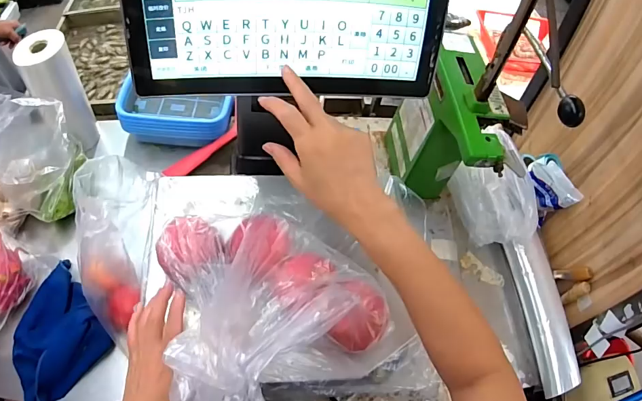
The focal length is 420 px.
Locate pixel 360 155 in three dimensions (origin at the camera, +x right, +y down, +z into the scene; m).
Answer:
(0.037, -0.041, 0.382)

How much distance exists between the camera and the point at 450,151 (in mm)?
653

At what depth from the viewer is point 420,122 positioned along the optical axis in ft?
2.163

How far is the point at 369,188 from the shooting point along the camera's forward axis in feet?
1.257

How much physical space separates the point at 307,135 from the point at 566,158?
0.630m

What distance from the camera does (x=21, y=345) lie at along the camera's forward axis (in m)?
0.507

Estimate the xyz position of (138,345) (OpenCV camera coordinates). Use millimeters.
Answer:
(-185, 157, 390)

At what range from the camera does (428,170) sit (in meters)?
0.712

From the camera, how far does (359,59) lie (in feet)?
1.468

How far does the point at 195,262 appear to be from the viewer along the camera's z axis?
430 millimetres

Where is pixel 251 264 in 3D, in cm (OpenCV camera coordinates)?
(-6.9, 6.5, 41.3)

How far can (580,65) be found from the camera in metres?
0.636

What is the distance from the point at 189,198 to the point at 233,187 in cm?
6.5

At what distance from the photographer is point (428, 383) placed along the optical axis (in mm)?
492
